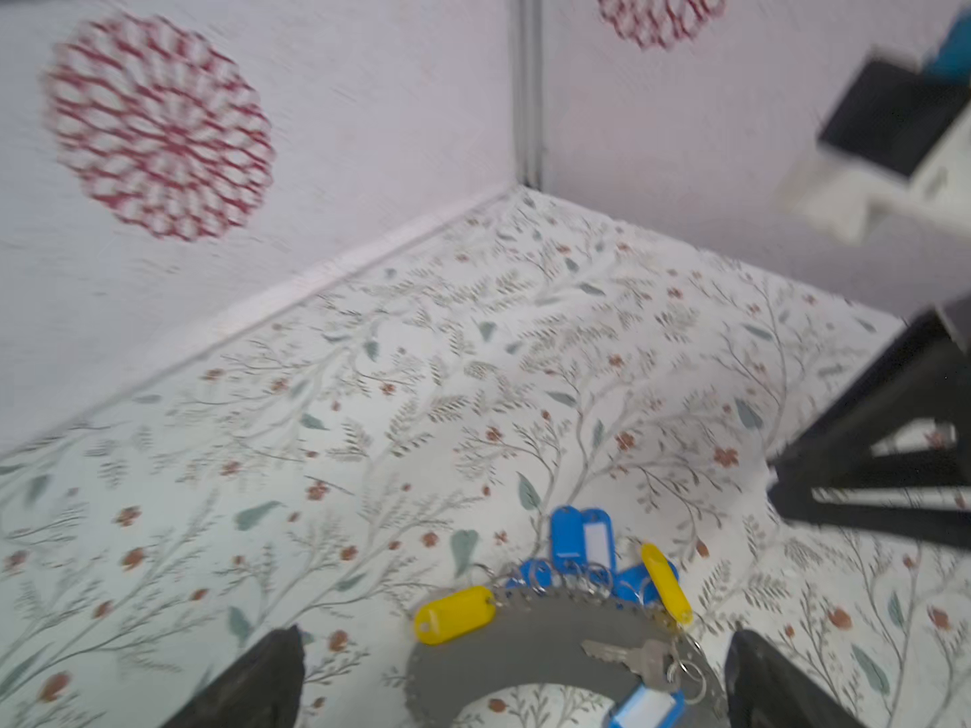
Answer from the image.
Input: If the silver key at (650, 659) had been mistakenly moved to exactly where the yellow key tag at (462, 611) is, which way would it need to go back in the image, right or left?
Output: right
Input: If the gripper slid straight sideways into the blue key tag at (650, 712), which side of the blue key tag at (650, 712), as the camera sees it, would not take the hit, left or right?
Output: right
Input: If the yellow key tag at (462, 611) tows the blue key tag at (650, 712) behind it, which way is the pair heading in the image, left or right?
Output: left
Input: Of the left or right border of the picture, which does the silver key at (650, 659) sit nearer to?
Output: right
